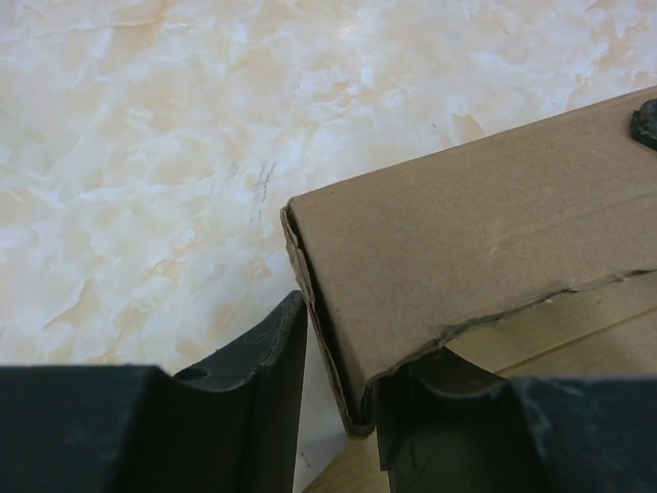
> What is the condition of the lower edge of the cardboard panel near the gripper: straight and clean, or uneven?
The edge is uneven, with a curved and rough outline.
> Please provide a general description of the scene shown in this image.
Two dark gripper fingers are positioned on either side of an edge of a brown cardboard object. The cardboard rests on a pale surface with a cream and beige marbled pattern. A small dark object is partly visible at the right edge of the image.
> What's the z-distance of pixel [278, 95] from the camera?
225 mm
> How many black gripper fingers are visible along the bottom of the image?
Two gripper fingers.
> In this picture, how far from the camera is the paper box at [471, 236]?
90 mm
